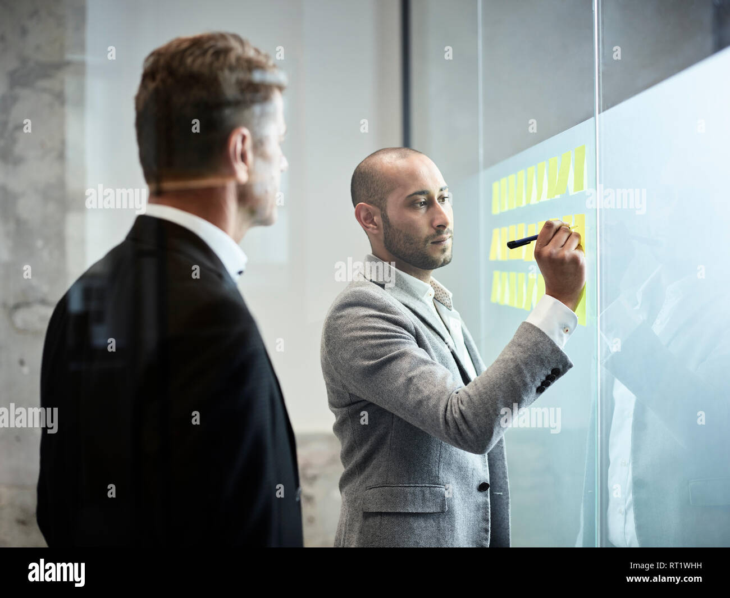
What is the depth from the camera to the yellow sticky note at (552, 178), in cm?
154.4
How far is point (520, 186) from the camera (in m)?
1.546
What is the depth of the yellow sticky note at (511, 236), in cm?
153.3
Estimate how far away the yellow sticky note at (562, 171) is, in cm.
154.2
